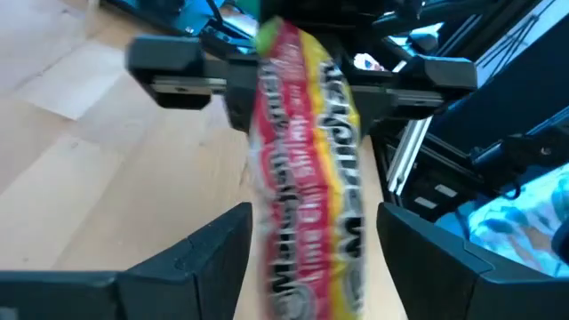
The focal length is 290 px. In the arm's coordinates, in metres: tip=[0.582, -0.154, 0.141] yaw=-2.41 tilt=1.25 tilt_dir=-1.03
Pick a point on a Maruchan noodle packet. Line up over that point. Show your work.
Maruchan noodle packet: pixel (306, 169)
Spot straight below the gripper: (313, 213)
Error right in the picture ≈ -0.009 m
Error up in the picture ≈ 0.009 m
Picture right, in the arm's axes = (cos(yaw), sin(yaw)) = (cos(-2.41), sin(-2.41)) = (-0.744, -0.668)
Picture up, in the arm's axes = (-sin(yaw), cos(yaw)) = (0.668, -0.744)
Move = error right × picture right + error up × picture up = -0.009 × (-0.744, -0.668) + 0.009 × (0.668, -0.744) = (0.013, -0.001) m
Goal = tip + move = (0.582, -0.154) + (0.013, -0.001) = (0.595, -0.155) m
Length of the move = √(0.013² + (-0.001)²) = 0.013 m
Lined up before the move (within 0.02 m)? 0.013 < 0.02, so yes
